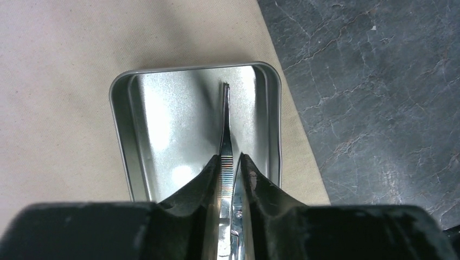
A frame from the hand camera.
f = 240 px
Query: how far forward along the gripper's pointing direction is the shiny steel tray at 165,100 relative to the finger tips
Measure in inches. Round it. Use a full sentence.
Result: Along the gripper's pointing direction, the shiny steel tray at 165,100 lies ahead of the fingertips by 1 inch.
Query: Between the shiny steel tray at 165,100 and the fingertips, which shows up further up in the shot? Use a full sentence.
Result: The shiny steel tray at 165,100 is further up in the shot.
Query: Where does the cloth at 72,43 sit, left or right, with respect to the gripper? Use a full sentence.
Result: The cloth at 72,43 is positioned to the gripper's left.
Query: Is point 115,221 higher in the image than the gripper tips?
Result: No.
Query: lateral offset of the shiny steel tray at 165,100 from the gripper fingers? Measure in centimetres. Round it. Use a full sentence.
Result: Measured sideways from the fingers, the position of the shiny steel tray at 165,100 is 4 centimetres left.
